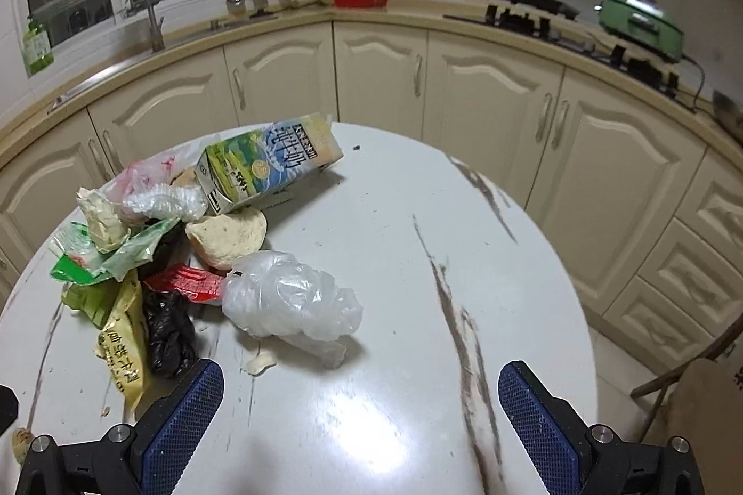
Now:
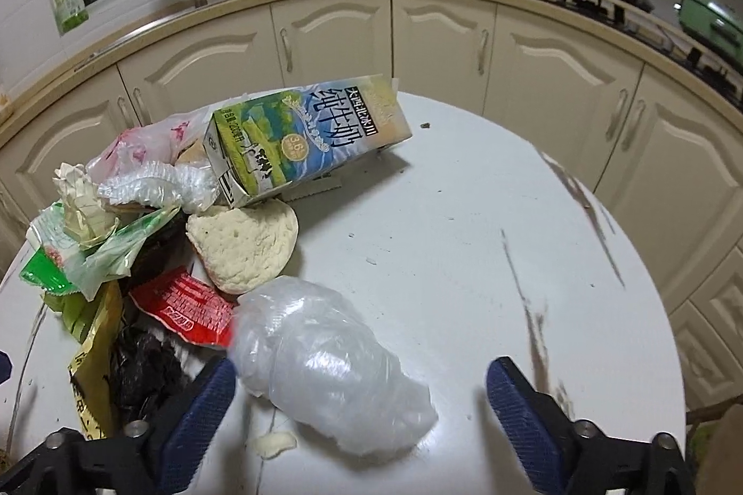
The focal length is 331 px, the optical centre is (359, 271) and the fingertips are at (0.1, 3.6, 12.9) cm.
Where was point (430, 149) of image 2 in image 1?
[360, 165]
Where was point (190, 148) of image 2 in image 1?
[180, 177]
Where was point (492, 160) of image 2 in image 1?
[408, 168]
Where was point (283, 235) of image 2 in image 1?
[257, 229]
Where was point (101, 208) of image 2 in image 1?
[118, 220]
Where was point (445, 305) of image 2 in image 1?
[372, 266]
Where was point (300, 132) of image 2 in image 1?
[264, 159]
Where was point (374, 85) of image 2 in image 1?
[313, 121]
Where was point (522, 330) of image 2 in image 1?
[429, 276]
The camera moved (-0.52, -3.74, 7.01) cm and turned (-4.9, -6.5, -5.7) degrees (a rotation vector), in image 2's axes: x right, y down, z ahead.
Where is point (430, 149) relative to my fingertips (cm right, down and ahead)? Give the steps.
Match in image 1: (360, 165)
Lens distortion: too large to triangulate
Depth by eye ~ 23.0 cm
Right of the camera ~ 5.3 cm
Down from the camera ~ -9.1 cm
Offset = (right, down, depth) - fingertips = (5.3, -9.1, 23.0) - (0.1, 3.6, 12.9) = (5.2, -12.7, 10.1) cm
Between the fingers? no
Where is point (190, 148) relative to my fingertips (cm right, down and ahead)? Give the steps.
Match in image 1: (180, 177)
Lens distortion: too large to triangulate
Depth by eye ~ 19.1 cm
Right of the camera ~ -11.4 cm
Down from the camera ~ -8.3 cm
Offset = (right, down, depth) - fingertips = (-11.4, -8.3, 19.1) - (0.1, 3.6, 12.9) = (-11.5, -11.9, 6.2) cm
Between the fingers? no
